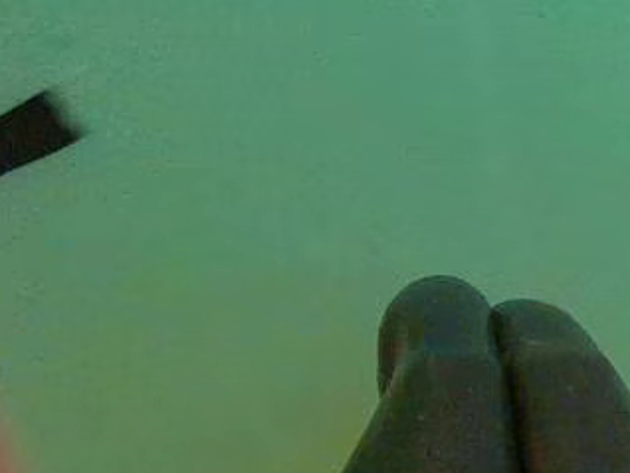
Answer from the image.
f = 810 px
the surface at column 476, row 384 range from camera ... 0.07 metres
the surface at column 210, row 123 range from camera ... 0.25 metres
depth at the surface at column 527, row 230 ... 0.25 metres
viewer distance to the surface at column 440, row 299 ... 0.09 metres
